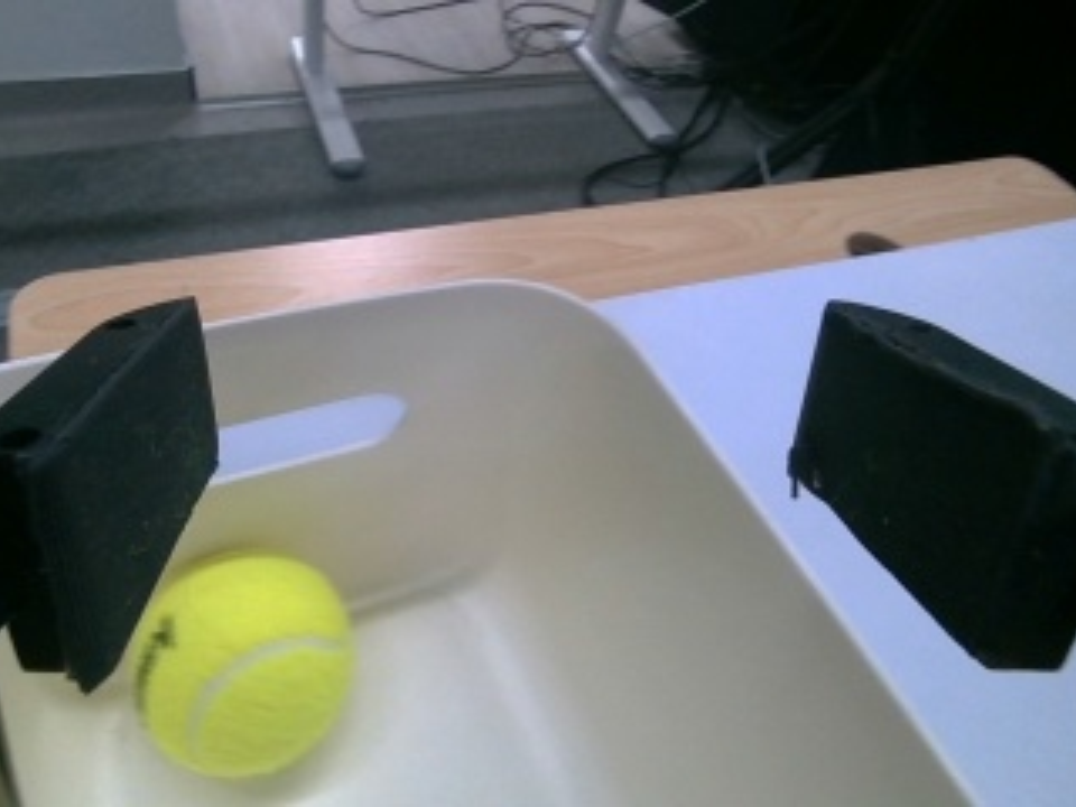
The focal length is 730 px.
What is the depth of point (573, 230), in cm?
47.9
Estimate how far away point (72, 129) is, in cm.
149.7
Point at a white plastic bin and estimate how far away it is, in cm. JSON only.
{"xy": [623, 556], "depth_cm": 21.0}
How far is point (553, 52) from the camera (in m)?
2.044
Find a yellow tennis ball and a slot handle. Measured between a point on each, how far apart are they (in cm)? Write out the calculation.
Yellow tennis ball: pixel (243, 664), depth ≈ 20.3 cm
Slot handle: pixel (311, 432), depth ≈ 32.1 cm
Gap in the image plane ≈ 6.1 cm
Depth gap = 32.1 - 20.3 = 11.8 cm
Total distance = sqrt(gap in the image plane^2 + depth gap^2) = sqrt(6.1^2 + 11.8^2) = 13.3 cm
